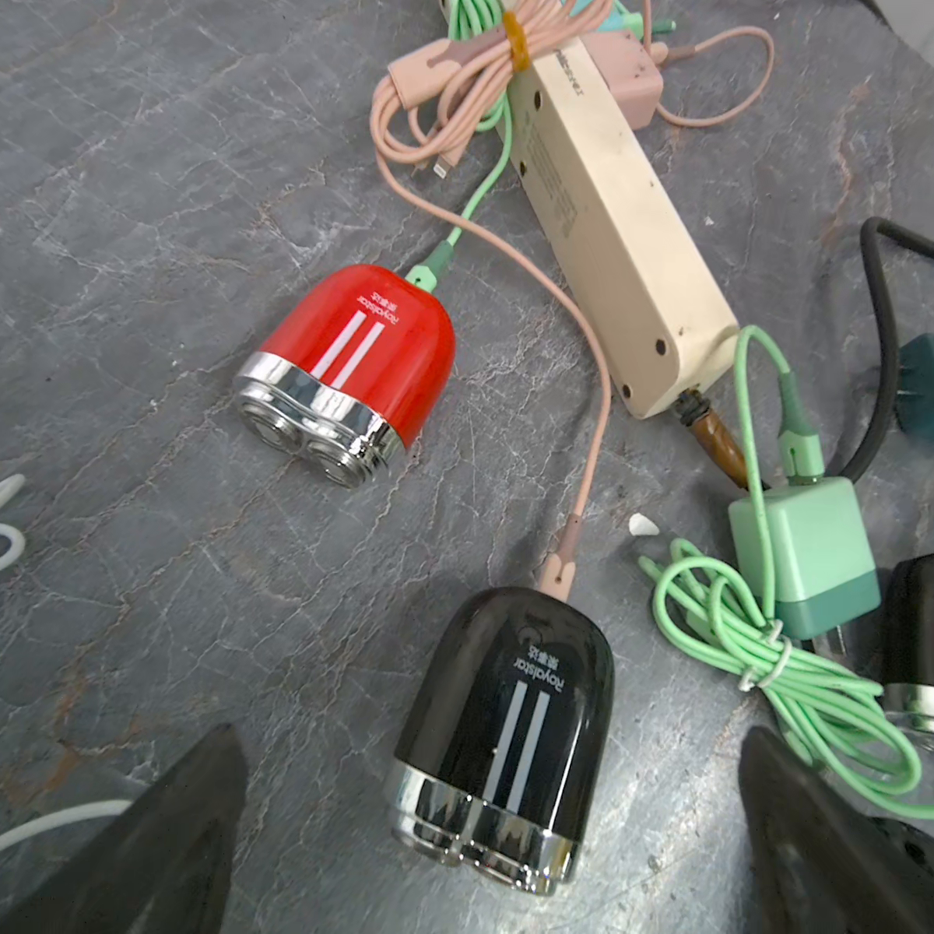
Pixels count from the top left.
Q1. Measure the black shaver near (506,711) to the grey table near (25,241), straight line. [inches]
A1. Around 8.8 in.

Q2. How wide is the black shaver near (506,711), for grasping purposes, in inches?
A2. Close to 2.1 in.

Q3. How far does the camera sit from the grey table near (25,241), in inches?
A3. Estimated at 7.3 in.

